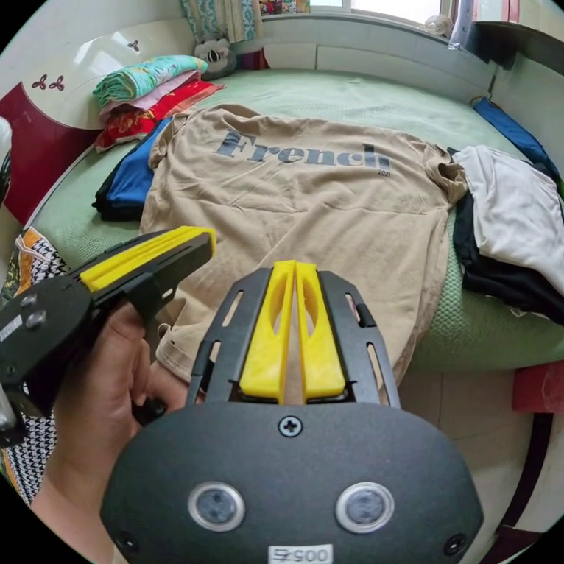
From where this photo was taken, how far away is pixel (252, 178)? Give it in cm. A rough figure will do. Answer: 40 centimetres or so.
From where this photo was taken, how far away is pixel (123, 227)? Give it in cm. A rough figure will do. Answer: 41 centimetres or so.
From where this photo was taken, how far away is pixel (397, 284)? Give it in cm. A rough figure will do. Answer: 26 centimetres or so.
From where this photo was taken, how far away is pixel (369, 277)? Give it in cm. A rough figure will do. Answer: 28 centimetres or so.
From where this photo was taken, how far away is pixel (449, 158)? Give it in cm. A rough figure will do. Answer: 34 centimetres or so.
